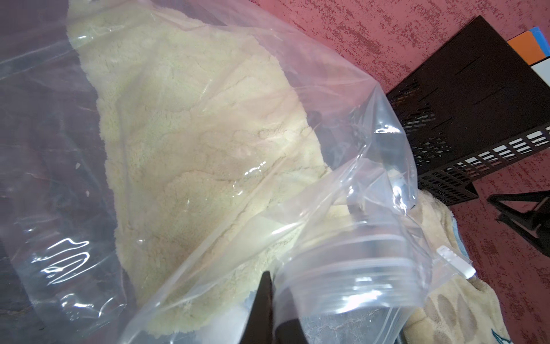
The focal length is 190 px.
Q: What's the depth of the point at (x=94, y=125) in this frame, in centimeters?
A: Roughly 20.8 centimeters.
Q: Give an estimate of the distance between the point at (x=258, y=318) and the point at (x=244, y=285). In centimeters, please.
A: 12.8 centimeters
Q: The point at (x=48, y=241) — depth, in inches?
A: Approximately 6.2 inches.
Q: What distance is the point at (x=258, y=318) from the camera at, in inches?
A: Roughly 2.6 inches from the viewpoint.
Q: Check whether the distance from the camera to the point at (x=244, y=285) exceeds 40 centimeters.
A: No.
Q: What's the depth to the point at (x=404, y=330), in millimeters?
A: I'd say 280 millimeters.
